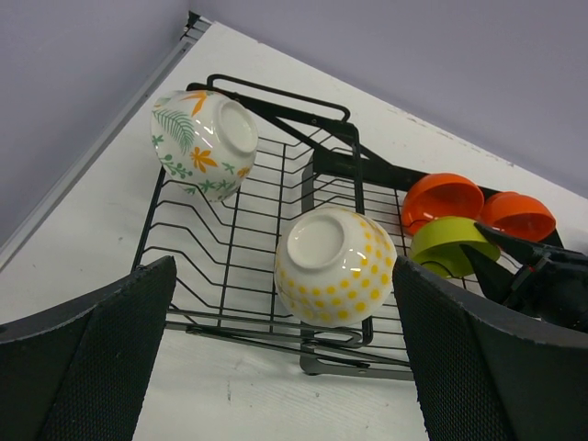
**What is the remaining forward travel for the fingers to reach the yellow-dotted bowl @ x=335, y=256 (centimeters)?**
Along where the gripper points, the separation between its tips and the yellow-dotted bowl @ x=335, y=256 is 8.0 cm.

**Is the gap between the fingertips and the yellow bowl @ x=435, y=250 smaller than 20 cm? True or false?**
False.

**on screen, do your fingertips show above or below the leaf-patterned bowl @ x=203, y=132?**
In the shot, the fingertips are below the leaf-patterned bowl @ x=203, y=132.

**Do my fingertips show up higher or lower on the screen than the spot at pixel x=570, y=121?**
The fingertips are lower in the image.

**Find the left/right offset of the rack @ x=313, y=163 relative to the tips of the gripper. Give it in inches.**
Measured sideways from the fingers, the position of the rack @ x=313, y=163 is 1.1 in right.

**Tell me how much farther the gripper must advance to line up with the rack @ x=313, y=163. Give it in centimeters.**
Ignoring sideways offset, the rack @ x=313, y=163 is ahead of the fingertips along the tool axis by 28.4 cm.

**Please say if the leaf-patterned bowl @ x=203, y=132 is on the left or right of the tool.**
To grasp the leaf-patterned bowl @ x=203, y=132, the jaws have to slide left.

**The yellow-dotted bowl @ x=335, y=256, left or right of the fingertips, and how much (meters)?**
Seen from the wrist camera, the yellow-dotted bowl @ x=335, y=256 is offset from the fingertips by 0.036 m right.

